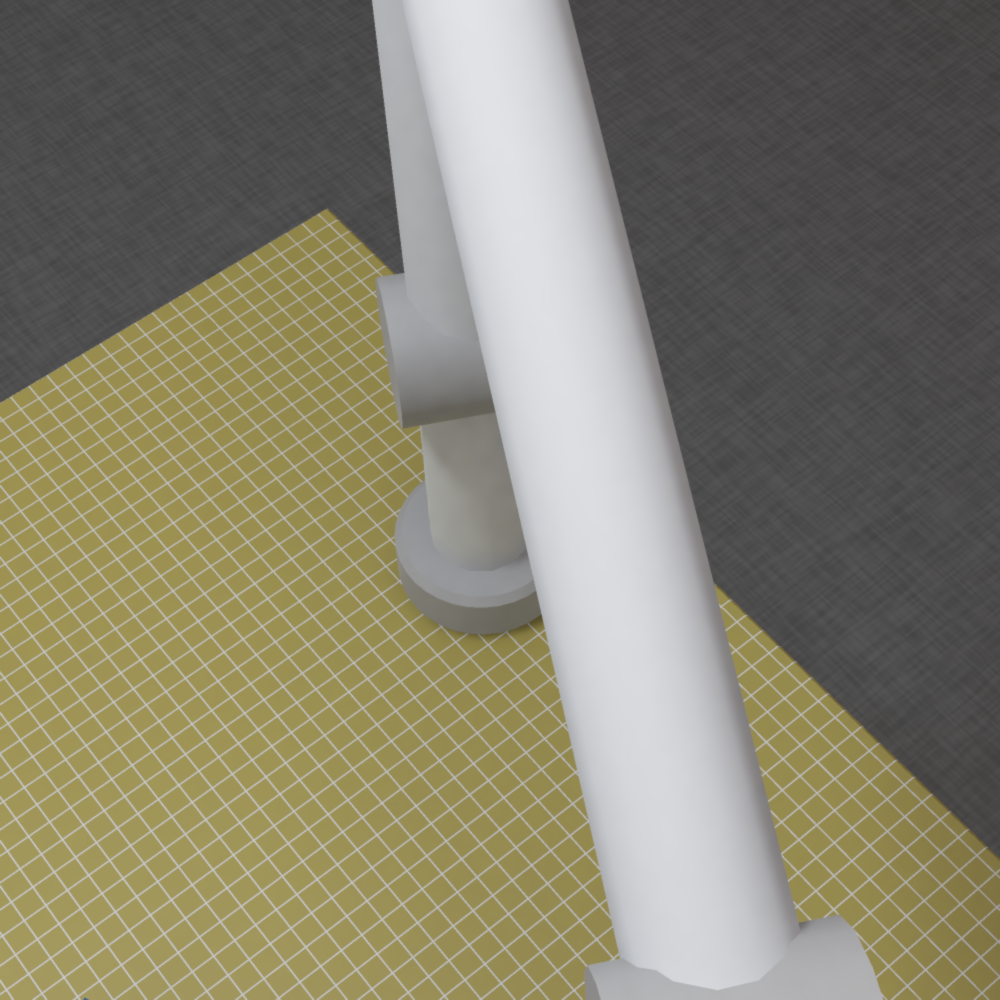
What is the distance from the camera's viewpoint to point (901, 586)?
74.44 inches

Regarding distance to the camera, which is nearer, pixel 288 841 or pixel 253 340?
pixel 288 841

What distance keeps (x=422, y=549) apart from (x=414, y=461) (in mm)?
87

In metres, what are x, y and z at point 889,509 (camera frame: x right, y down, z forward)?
(0.402, 0.010, 1.942)

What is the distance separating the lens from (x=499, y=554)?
94.4 cm

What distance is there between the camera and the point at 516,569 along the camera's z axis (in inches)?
37.55

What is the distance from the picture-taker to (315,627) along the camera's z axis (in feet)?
3.21

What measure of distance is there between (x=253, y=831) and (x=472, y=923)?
0.384ft

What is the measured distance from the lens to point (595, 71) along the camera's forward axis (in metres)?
2.31

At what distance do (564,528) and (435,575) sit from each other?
41.0cm

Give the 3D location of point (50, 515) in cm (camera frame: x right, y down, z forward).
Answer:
(-24.4, 0.8, 102.1)

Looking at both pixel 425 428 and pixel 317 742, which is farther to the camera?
pixel 317 742

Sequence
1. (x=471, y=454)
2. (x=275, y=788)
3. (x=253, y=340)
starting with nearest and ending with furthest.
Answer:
(x=471, y=454)
(x=275, y=788)
(x=253, y=340)

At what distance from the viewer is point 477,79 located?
0.58 meters

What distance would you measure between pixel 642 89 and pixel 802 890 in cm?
155.7

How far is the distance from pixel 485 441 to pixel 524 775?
0.18 metres

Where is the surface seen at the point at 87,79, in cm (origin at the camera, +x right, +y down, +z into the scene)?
(-50.9, -51.9, 232.1)

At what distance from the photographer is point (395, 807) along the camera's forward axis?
0.92 metres

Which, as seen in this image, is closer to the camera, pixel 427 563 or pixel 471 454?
pixel 471 454

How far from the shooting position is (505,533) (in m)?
0.93

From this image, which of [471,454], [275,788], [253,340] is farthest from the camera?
[253,340]

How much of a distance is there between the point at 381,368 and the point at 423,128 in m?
0.35

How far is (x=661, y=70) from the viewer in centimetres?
230.7
